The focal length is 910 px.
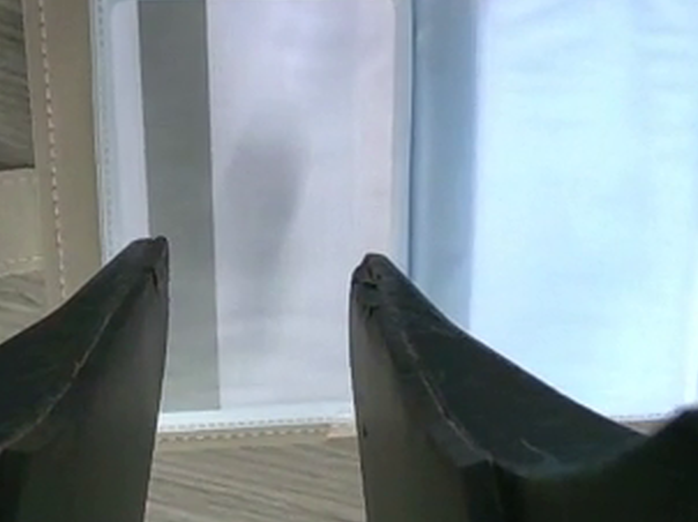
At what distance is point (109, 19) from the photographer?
0.561 feet

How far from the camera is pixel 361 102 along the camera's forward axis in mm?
186

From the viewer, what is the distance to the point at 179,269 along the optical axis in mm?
189

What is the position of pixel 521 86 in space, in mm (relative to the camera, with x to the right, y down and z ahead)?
(36, -37, 189)

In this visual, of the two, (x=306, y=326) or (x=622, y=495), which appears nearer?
(x=622, y=495)

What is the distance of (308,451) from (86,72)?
9.8cm

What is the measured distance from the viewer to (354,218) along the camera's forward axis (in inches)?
7.61

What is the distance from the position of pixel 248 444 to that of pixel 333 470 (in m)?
0.021

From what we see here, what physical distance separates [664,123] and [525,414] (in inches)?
5.22

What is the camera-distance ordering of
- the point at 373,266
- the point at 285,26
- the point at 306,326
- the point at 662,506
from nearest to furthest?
the point at 662,506 < the point at 373,266 < the point at 285,26 < the point at 306,326

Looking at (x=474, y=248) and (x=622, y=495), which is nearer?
(x=622, y=495)

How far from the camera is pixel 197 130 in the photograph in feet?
0.593

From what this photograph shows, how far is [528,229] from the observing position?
0.201 m

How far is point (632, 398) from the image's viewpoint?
0.220 metres

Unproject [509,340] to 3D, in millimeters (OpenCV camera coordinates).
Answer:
(35, 17, 209)

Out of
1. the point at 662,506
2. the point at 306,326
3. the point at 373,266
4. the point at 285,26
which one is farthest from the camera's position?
the point at 306,326

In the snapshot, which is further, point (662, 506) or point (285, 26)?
point (285, 26)

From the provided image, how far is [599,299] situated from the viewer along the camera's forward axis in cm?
21.0

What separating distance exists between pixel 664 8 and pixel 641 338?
0.245ft

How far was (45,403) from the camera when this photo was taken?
0.272ft

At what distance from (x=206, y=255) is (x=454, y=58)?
0.065 meters

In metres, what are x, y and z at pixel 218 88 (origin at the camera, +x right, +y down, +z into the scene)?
(-0.026, -0.035, 0.179)

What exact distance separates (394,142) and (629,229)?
57 mm
